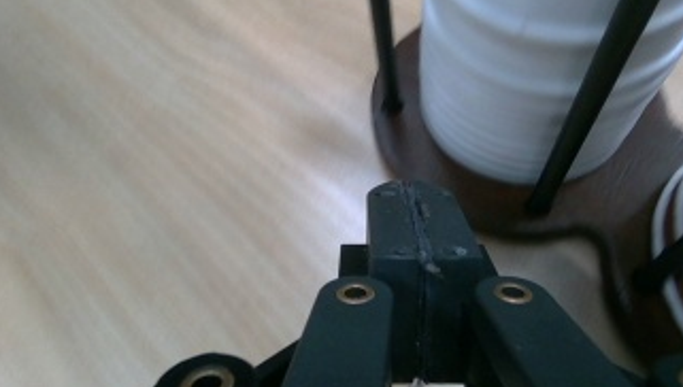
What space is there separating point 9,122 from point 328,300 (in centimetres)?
21.3

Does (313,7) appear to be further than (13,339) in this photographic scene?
Yes

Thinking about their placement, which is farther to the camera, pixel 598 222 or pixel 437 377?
pixel 598 222

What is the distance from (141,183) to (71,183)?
0.100 feet

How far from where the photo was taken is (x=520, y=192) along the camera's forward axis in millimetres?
151

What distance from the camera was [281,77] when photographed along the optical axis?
0.207 m

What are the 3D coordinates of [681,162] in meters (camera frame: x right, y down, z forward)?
(0.116, -0.011, 0.150)

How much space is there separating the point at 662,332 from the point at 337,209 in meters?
0.109

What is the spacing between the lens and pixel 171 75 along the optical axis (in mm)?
217

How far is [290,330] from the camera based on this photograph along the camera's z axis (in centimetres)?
15.2

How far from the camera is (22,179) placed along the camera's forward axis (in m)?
0.198

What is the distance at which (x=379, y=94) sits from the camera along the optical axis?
0.180 metres

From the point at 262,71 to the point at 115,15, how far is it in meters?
0.093

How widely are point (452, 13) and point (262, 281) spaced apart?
0.344ft

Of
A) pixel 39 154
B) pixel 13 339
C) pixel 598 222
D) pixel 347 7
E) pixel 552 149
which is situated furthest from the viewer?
pixel 347 7

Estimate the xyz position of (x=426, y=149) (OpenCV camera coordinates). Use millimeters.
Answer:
(31, -16, 165)

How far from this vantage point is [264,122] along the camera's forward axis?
196mm

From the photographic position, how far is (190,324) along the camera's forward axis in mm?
158

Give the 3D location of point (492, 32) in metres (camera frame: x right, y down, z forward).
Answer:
(0.038, -0.040, 0.112)

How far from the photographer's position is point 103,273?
0.564 feet

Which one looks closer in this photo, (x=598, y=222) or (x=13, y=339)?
(x=598, y=222)

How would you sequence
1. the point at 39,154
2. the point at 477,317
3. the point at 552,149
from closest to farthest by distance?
the point at 477,317, the point at 552,149, the point at 39,154
